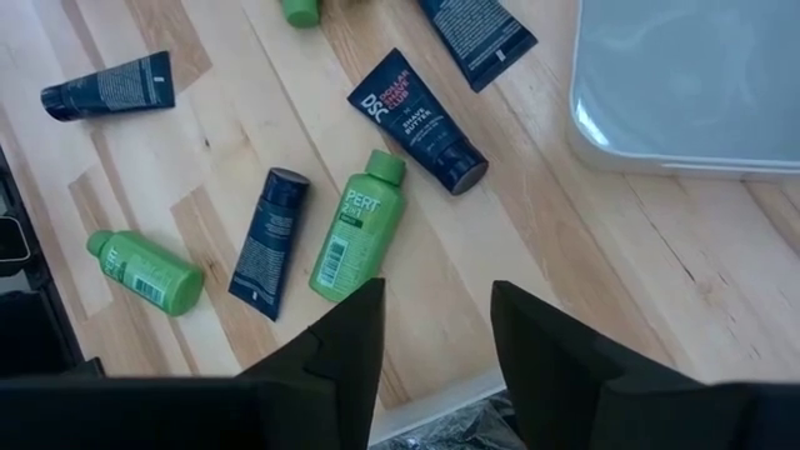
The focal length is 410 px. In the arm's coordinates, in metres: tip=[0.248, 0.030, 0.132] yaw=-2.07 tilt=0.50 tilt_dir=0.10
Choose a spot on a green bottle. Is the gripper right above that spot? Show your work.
Green bottle: pixel (370, 208)
Where the gripper would land: (490, 270)
Error right in the picture: about -0.068 m
Error up in the picture: about 0.038 m
Picture right, in the arm's axes = (cos(yaw), sin(yaw)) = (cos(-2.07), sin(-2.07)) = (-0.479, -0.878)
Picture up, in the arm's axes = (-sin(yaw), cos(yaw)) = (0.878, -0.479)
Move = error right * picture right + error up * picture up = -0.068 * (-0.479, -0.878) + 0.038 * (0.878, -0.479) = (0.066, 0.042) m
Target = tip + move = (0.248, 0.030) + (0.066, 0.042) = (0.314, 0.072) m
Length of the move = sqrt(0.066^2 + 0.042^2) = 0.078 m
Lined up (within 0.02 m)? 0.078 >= 0.02, so no
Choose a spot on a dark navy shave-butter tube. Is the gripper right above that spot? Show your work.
Dark navy shave-butter tube: pixel (263, 266)
Where the gripper would land: (490, 270)
Error right in the picture: about -0.152 m
Error up in the picture: about 0.000 m
Picture right, in the arm's axes = (cos(yaw), sin(yaw)) = (cos(-2.07), sin(-2.07)) = (-0.479, -0.878)
Picture up, in the arm's axes = (-sin(yaw), cos(yaw)) = (0.878, -0.479)
Move = error right * picture right + error up * picture up = -0.152 * (-0.479, -0.878) + 0.000 * (0.878, -0.479) = (0.073, 0.133) m
Target = tip + move = (0.248, 0.030) + (0.073, 0.133) = (0.321, 0.163) m
Length of the move = sqrt(0.073^2 + 0.133^2) = 0.152 m
Lined up (within 0.02 m)? 0.152 >= 0.02, so no
